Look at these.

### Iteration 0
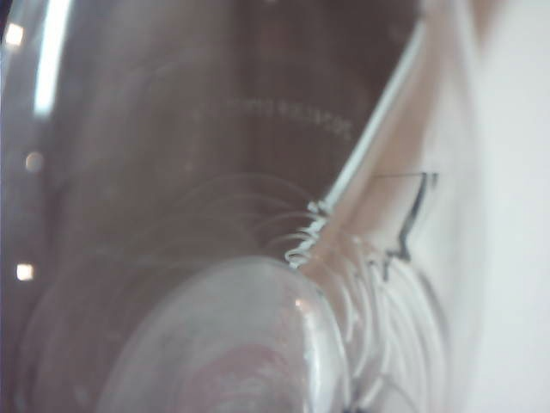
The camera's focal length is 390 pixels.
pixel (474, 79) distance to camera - 16.5 inches.
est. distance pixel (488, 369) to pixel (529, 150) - 6.9 inches.

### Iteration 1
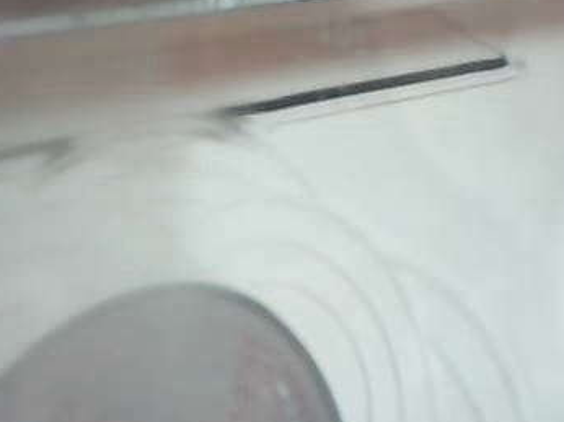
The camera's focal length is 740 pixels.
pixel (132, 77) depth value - 17.2 inches.
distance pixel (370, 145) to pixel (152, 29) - 7.3 inches.
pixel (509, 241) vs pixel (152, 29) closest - Pixel (509, 241).
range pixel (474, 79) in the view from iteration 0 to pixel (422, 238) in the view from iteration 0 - 7.9 inches.
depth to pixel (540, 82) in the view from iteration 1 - 18.6 inches.
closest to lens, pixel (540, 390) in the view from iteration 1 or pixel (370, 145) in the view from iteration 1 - Pixel (540, 390) in the view from iteration 1.
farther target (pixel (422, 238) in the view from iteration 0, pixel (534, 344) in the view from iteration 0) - Pixel (422, 238) in the view from iteration 0.
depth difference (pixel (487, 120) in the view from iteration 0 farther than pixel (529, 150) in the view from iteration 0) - 2.2 inches.
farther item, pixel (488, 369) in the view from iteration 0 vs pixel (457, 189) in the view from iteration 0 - Pixel (457, 189) in the view from iteration 0.
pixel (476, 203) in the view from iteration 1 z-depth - 14.2 inches.
